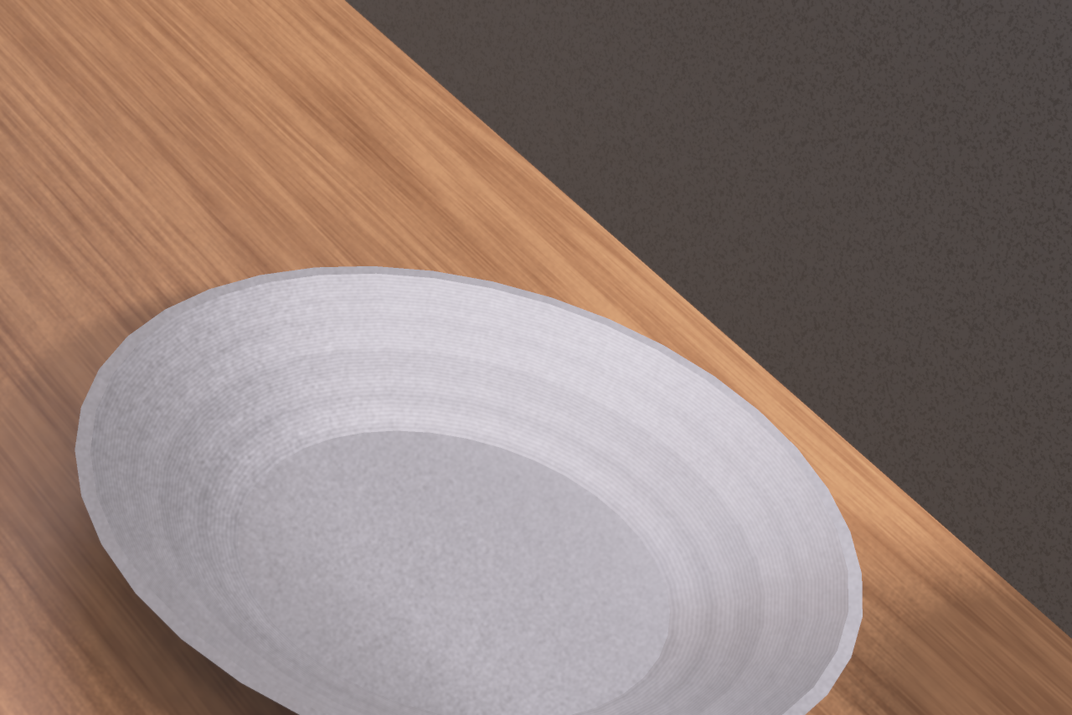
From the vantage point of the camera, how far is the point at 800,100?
0.95 meters

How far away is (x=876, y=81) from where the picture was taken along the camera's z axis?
92.2 cm

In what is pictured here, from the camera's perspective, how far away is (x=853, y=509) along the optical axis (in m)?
0.57

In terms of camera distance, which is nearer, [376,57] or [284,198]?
[284,198]

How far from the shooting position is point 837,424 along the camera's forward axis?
97.1 centimetres

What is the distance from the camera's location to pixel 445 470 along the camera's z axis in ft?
1.75

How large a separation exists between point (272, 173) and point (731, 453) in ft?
0.51

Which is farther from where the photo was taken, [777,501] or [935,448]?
[935,448]

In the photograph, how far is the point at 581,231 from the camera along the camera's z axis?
25.32 inches

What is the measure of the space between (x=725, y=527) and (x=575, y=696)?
0.06 meters

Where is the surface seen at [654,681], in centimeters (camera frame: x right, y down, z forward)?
(2.4, 6.5, 49.2)

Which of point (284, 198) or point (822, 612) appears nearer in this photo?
point (822, 612)

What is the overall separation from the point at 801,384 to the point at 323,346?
465 millimetres

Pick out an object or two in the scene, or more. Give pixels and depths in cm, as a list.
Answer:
- plate (461, 506): 52.6 cm

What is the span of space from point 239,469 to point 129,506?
0.04m

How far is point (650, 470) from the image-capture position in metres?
0.54

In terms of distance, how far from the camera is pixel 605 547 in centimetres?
52.6

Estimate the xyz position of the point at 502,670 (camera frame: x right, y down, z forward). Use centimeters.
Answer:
(-0.7, 6.2, 48.5)
